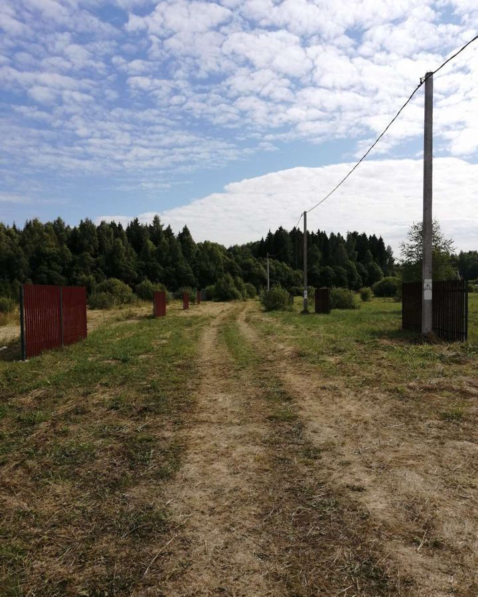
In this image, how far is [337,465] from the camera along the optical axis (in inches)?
157

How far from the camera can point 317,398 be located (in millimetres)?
6398

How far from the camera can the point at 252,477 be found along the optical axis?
379 centimetres

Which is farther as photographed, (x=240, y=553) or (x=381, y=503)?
(x=381, y=503)

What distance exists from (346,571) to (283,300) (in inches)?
1139

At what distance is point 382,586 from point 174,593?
1.17 metres

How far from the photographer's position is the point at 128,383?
7496mm

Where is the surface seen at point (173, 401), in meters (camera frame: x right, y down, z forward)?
(-0.99, 1.56, 6.36)

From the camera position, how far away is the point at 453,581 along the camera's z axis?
2.39 metres

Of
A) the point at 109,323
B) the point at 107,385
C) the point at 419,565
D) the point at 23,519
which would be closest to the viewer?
the point at 419,565

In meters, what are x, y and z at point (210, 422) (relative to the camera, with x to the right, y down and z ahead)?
(-0.37, 1.58, 5.38)

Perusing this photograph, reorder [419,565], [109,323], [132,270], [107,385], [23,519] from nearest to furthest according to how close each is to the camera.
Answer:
1. [419,565]
2. [23,519]
3. [107,385]
4. [109,323]
5. [132,270]

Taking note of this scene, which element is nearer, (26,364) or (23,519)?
(23,519)

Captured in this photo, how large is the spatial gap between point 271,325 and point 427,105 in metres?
10.3

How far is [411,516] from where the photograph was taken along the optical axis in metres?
3.07

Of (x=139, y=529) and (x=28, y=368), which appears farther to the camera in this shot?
(x=28, y=368)

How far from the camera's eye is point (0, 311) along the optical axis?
75.5 ft

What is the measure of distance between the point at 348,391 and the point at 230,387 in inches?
77.6

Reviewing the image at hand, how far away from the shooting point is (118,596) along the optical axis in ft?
7.72

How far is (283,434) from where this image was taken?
4.84m

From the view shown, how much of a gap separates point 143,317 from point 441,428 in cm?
2231

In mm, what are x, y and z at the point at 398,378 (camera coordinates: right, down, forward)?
(2842, 1424, 7504)

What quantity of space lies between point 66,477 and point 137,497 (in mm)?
838
